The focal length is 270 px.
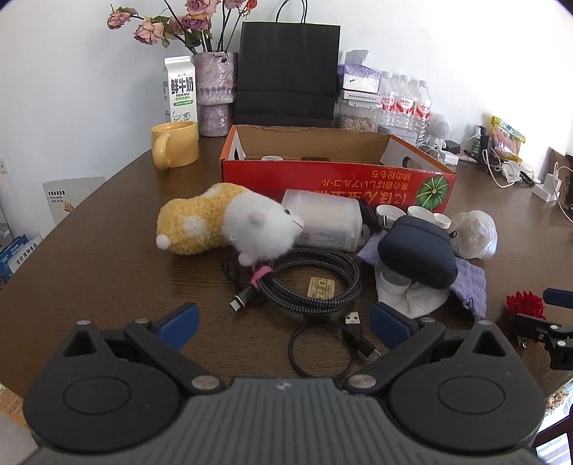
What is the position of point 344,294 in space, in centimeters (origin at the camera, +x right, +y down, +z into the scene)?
(4.6, 4.3, 19.8)

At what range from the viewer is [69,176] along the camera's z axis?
2.717 feet

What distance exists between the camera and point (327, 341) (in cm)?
18.6

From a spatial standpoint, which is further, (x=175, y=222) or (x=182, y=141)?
(x=182, y=141)

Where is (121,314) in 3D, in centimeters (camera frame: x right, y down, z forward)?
(-13.8, 6.4, 18.9)

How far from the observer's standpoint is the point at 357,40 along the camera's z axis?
1.954 ft

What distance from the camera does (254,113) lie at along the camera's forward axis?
25.18 inches

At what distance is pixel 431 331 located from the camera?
0.264ft

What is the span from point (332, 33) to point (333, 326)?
0.66m

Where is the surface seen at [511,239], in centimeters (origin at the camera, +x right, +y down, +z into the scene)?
(37.1, 0.2, 32.1)

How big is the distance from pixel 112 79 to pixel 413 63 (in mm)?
970

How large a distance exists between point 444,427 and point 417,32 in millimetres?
925

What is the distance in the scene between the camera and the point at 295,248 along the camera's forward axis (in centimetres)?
25.9

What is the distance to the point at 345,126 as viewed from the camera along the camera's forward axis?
0.64 meters

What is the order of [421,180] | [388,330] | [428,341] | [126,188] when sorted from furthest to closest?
1. [126,188]
2. [421,180]
3. [388,330]
4. [428,341]

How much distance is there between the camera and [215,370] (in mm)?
161

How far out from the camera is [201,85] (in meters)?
0.58

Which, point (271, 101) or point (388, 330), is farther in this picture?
point (271, 101)

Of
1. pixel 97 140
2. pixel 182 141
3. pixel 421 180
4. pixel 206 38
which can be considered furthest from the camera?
pixel 97 140

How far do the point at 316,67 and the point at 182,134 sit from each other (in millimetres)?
375

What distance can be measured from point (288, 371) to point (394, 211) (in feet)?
0.82

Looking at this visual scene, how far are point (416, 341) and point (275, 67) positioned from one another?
0.68m
